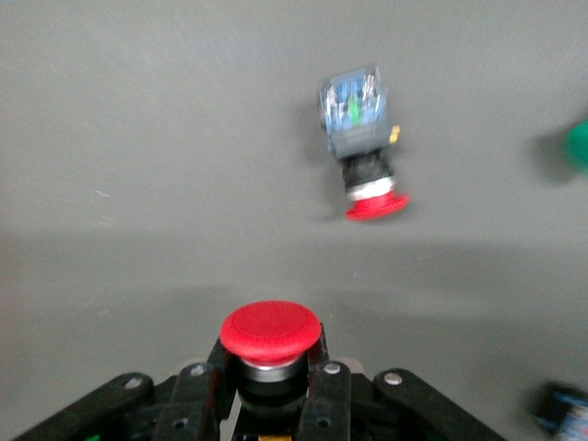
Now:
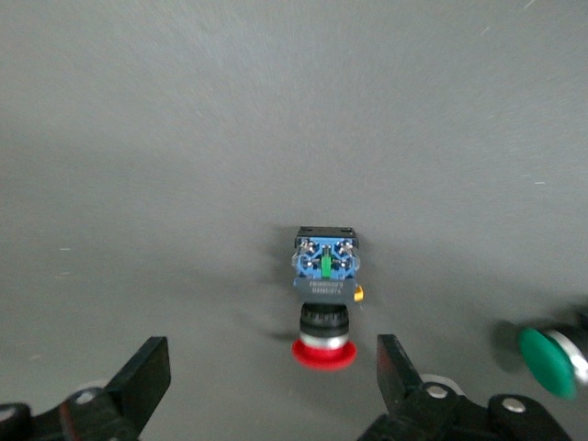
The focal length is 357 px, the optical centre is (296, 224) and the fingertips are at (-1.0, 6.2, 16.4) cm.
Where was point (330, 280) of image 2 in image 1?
[362, 126]
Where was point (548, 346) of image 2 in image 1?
out of view
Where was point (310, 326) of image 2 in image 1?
[355, 180]
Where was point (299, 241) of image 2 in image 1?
[322, 97]
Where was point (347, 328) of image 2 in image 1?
[389, 170]
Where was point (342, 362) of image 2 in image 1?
[396, 205]
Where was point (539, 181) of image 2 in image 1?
out of view
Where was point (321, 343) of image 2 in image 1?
[370, 190]
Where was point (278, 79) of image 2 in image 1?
out of view
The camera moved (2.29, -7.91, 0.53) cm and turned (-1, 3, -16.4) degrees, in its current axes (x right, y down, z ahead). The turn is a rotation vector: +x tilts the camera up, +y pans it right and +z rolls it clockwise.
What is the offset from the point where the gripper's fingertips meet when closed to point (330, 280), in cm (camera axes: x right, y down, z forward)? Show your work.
In image 1: (362, 126)
Lens distortion: small
Corrected for the turn = (362, 126) rotated by (1, -3, 16.4) degrees = (369, 140)
Parallax in y = 140 − 280 = -140 px
Pixels from centre = 140 − 224 = -84 px
Depth = (focal length × move down − pixels from centre × move ahead) / parallax = (357 × (-7.91) − (-84) × 0.53) / (-140) = (-2823.87 − (-44.52)) / (-140) = -2779.35 / (-140) = 19.9 cm
Right of the camera = (x − centre x) × depth / focal length = (330 − 296) × 19.9 / 357 = 1.9 cm
Down from the camera = (y − centre y) × depth / focal length = (280 − 224) × 19.9 / 357 = 3.1 cm
From the fingertips = (right, down, depth) − fingertips = (1.9, 3.1, 19.9) − (-1.0, 6.2, 16.4) = (2.9, -3.1, 3.5) cm
Is that point where the fingertips would close? no
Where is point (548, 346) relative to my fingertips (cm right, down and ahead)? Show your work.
In image 1: out of view, so can't triangulate
Depth ≈ 20.1 cm
Right of the camera ≈ 14.4 cm
Down from the camera ≈ 7.0 cm
From the fingertips = (right, down, depth) − fingertips = (14.4, 7.0, 20.1) − (-1.0, 6.2, 16.4) = (15.4, 0.8, 3.7) cm
Is that point where the fingertips would close? no
